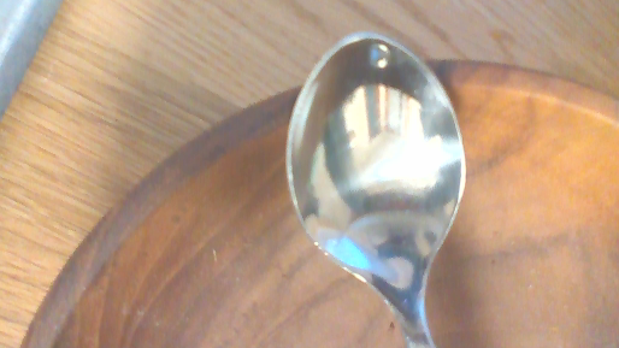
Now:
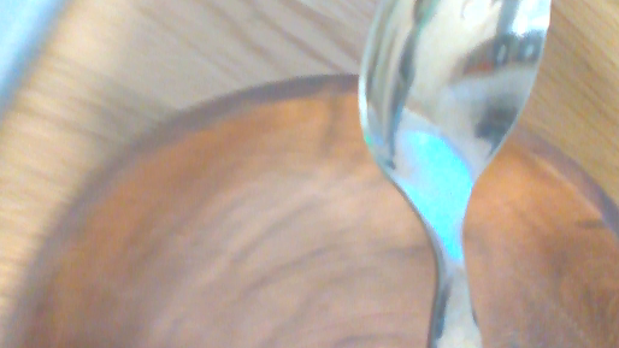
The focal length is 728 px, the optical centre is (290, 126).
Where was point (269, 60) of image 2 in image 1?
[323, 31]
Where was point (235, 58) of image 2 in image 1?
[282, 29]
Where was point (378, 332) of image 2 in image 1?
out of view
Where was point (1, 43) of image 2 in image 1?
out of view
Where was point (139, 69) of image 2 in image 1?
[166, 44]
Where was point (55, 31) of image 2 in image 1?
out of view
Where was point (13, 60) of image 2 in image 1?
[14, 37]
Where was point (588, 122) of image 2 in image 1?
out of view
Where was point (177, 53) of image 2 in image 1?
[212, 24]
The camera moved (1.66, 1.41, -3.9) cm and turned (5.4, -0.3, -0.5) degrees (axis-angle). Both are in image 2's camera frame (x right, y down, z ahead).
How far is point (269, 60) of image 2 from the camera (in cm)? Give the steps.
Match in image 1: (323, 31)
Lens distortion: small
With the camera's turn undone = (323, 31) rotated by (-5.4, 0.3, 0.5) degrees = (327, 100)
Shift in x = 327 - 269 = 58 px
Pixels from centre = 327 - 290 = 37 px
Depth = (focal length * move right - pixels from centre * move ahead) / shift = (728 * 1.66 - 37 * (-3.9)) / 58 = (1208.48 - (-144.3)) / 58 = 1352.78 / 58 = 23.3 cm
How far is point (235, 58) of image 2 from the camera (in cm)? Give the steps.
Match in image 1: (282, 29)
Lens distortion: small
With the camera's turn undone = (282, 29) rotated by (-5.4, 0.3, 0.5) degrees = (286, 98)
Shift in x = 286 - 235 = 51 px
Pixels from centre = 286 - 290 = -4 px
Depth = (focal length * move right - pixels from centre * move ahead) / shift = (728 * 1.66 - (-4) * (-3.9)) / 51 = (1208.48 - 15.6) / 51 = 1192.88 / 51 = 23.4 cm
